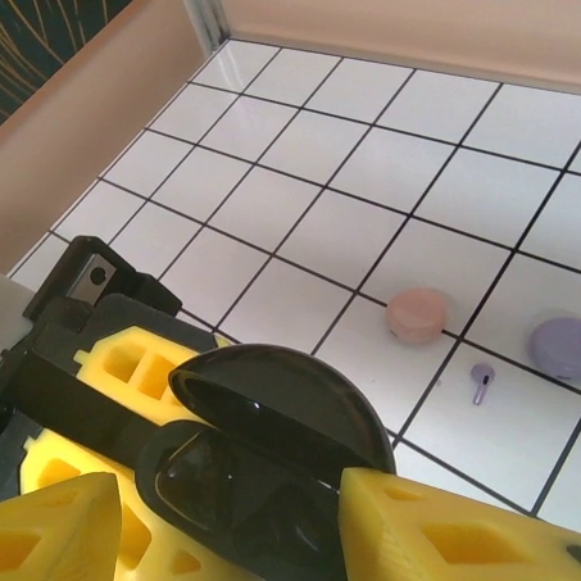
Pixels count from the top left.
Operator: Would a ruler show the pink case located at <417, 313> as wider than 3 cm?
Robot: yep
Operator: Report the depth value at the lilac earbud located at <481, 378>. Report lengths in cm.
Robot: 40 cm
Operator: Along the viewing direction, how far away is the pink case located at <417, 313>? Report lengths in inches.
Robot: 17 in
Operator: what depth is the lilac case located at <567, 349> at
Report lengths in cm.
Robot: 38 cm
